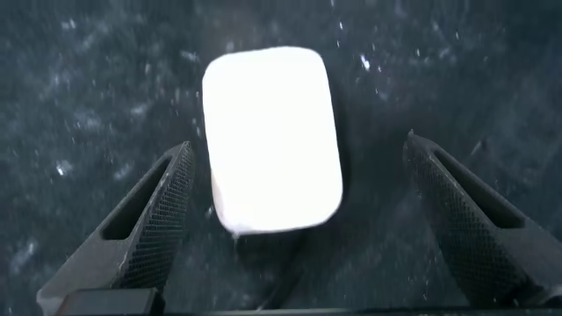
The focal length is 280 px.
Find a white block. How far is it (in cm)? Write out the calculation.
Position in the image: (270, 140)
Edges: (260, 49), (283, 232)
Apparent span = √((283 - 260)² + (232 - 49)²) = 184 px
Actual span ≈ 8.9 cm
Distance = focal length × actual span / apparent span = 280 × 8.9 / 184 = 13.5 cm
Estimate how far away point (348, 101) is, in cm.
15.8
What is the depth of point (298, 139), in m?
0.134
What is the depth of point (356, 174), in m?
0.153
